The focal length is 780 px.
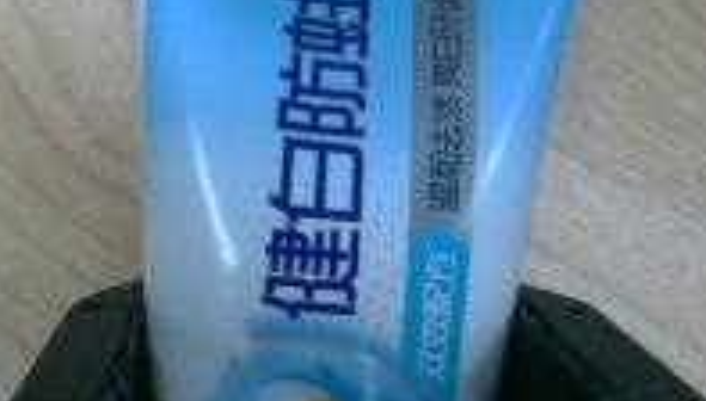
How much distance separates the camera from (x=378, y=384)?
74 millimetres

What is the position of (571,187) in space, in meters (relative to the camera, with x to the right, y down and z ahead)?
(0.029, -0.001, 0.111)

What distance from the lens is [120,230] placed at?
0.348 feet

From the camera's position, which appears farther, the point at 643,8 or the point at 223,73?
the point at 643,8

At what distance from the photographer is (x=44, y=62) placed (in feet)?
0.348

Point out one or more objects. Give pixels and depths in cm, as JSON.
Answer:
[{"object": "tube", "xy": [342, 223], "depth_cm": 7.6}]

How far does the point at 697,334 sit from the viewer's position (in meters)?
0.112

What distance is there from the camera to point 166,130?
7.8 cm

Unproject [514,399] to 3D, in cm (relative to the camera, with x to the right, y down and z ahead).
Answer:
(1.8, 2.2, 8.7)

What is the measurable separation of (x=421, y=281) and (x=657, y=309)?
50 mm

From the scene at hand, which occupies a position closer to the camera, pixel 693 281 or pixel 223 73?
pixel 223 73

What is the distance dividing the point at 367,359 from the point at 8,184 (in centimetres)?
6.1

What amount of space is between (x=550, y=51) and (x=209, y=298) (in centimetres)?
4.9

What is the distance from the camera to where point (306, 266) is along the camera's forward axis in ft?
0.246

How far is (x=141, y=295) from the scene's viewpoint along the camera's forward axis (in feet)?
0.285

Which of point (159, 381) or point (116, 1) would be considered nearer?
point (159, 381)

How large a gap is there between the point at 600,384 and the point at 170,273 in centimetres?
4.3

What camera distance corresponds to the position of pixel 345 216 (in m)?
0.076
